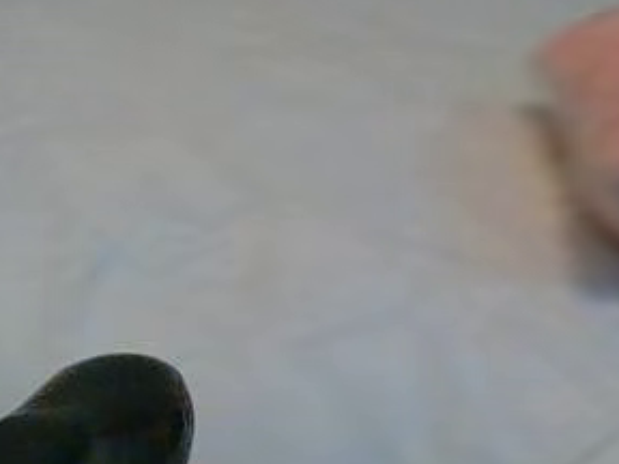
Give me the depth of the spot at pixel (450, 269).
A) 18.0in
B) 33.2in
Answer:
A
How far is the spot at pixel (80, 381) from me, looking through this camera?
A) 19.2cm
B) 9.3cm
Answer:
B
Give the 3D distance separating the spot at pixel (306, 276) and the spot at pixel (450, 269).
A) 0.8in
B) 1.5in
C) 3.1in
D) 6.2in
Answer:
C
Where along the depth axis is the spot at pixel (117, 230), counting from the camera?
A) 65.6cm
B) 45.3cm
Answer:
B
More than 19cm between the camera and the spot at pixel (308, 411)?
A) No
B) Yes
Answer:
B
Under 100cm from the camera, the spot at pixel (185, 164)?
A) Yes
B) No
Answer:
A
